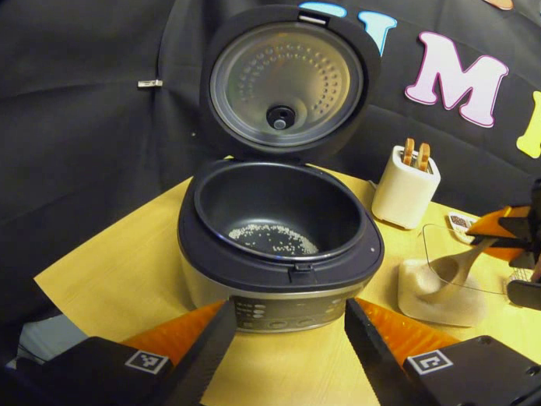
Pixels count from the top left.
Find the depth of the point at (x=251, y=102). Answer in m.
I'd say 0.305 meters.

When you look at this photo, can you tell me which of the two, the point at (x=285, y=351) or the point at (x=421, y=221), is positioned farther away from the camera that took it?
The point at (x=421, y=221) is the more distant one.

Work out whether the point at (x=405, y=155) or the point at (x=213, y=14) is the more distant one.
The point at (x=213, y=14) is further.

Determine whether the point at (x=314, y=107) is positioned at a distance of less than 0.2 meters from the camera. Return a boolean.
False

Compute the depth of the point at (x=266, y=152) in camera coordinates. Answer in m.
It's 0.342 meters away.

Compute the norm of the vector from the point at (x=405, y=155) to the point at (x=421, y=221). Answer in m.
They're about 0.212 meters apart.

